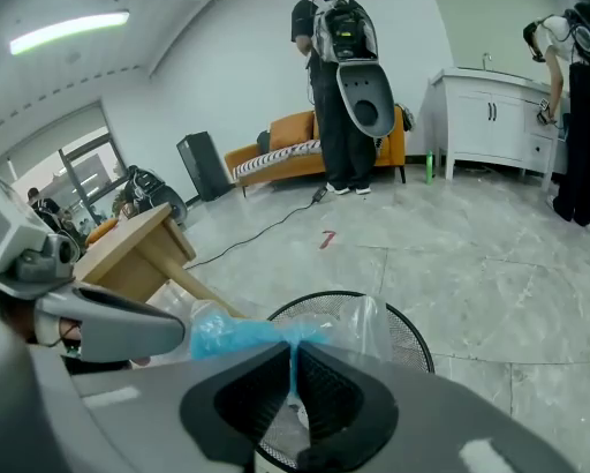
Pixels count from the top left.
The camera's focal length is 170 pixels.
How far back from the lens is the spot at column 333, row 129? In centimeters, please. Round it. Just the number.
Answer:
94
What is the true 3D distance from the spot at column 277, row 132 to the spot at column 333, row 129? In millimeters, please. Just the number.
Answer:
989
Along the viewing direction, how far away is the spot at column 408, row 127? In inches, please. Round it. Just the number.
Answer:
36
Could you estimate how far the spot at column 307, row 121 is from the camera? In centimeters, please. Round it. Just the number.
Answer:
155
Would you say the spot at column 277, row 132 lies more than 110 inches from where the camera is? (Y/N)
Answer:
N
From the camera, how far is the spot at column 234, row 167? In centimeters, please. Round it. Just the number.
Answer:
175
